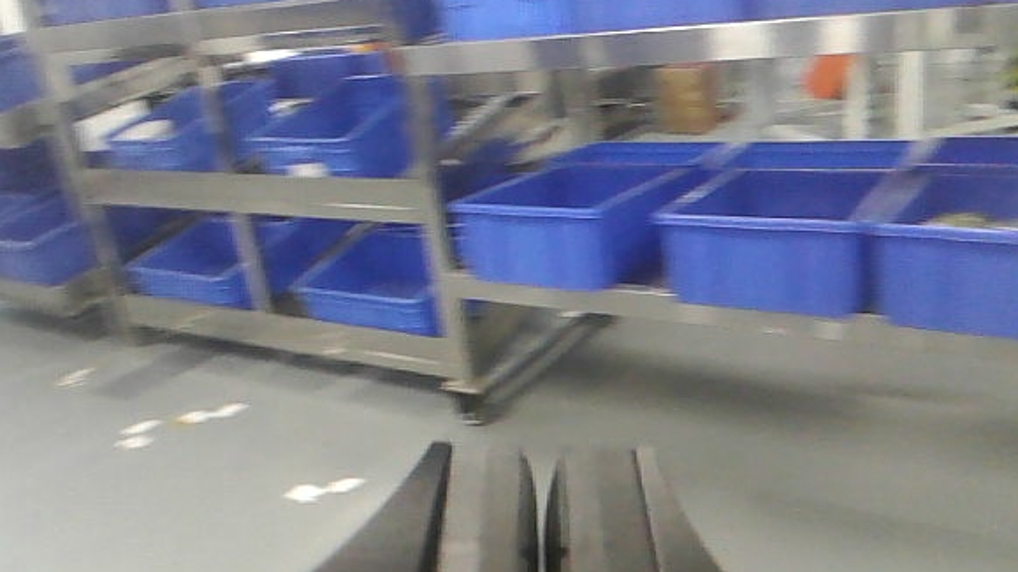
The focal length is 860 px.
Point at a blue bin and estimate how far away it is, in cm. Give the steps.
Pixel: (765, 238)
Opposite edges: (663, 243), (864, 243)
Span in the image = 864 - 663 = 201 px
Physical span ~ 34.0 cm
Distance = focal length * physical span / span in the image = 860 * 34.0 / 201 = 145.5 cm
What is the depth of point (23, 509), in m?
1.995
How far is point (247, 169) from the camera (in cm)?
228.2
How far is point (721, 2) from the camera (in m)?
1.468
